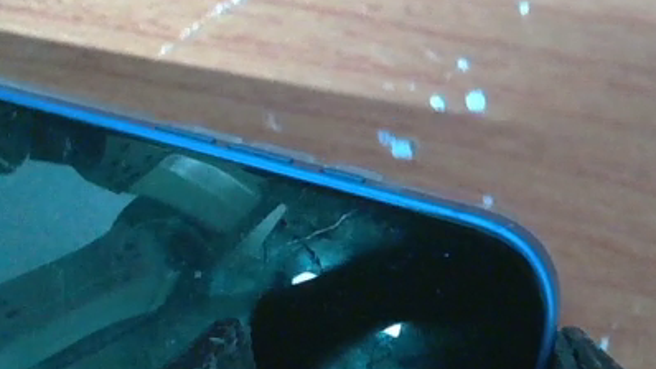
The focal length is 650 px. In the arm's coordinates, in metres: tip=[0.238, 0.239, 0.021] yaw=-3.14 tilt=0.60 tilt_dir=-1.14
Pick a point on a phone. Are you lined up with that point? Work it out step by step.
Phone: pixel (56, 244)
Spot straight below the gripper: (406, 345)
Error right in the image ≈ -0.068 m
Error up in the image ≈ 0.013 m
Image right, in the arm's axes = (cos(yaw), sin(yaw)) = (cos(-3.14), sin(-3.14)) = (-1.000, -0.002)
Image up, in the arm's axes = (-sin(yaw), cos(yaw)) = (0.002, -1.000)
Move = error right · image right + error up · image up = -0.068 · (-1.000, -0.002) + 0.013 · (0.002, -1.000) = (0.068, -0.013) m
New position = tip + move = (0.238, 0.239) + (0.068, -0.013) = (0.306, 0.226) m
Length of the move = √(0.068² + (-0.013)²) = 0.069 m
Lined up (within 0.02 m)? 0.069 ≥ 0.02, so no
